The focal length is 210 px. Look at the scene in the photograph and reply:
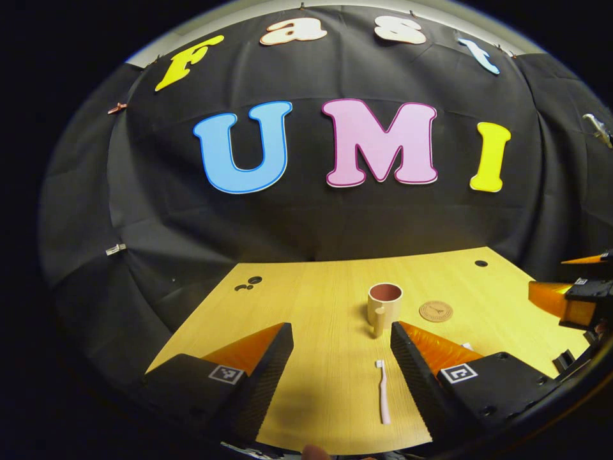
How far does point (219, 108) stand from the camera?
0.507m

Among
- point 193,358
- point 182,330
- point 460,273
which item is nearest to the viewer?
point 193,358

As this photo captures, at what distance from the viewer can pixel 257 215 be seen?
675mm

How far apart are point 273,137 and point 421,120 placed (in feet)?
1.524

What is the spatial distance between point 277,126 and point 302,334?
633mm

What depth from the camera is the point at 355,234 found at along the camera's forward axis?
677 mm

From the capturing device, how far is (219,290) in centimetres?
62.6

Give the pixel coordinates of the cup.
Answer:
[384, 301]

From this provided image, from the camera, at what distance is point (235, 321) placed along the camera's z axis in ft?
1.554

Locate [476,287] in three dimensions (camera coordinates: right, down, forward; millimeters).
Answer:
(499, 200, 433)

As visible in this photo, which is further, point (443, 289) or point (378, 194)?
point (378, 194)

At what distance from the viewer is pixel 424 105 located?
454 millimetres

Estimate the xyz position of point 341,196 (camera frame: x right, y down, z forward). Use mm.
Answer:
(109, -120, 624)

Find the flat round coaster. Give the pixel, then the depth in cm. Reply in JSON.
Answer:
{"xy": [435, 311], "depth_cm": 39.8}

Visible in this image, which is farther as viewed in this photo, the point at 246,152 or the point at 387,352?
the point at 246,152

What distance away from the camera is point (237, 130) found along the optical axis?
21.20 inches

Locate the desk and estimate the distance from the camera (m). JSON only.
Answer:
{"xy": [317, 306], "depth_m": 0.514}

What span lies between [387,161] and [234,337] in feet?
2.304

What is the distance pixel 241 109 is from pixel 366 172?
0.460 m

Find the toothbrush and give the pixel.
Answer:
[384,399]

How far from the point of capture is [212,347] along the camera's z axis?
37.8 cm
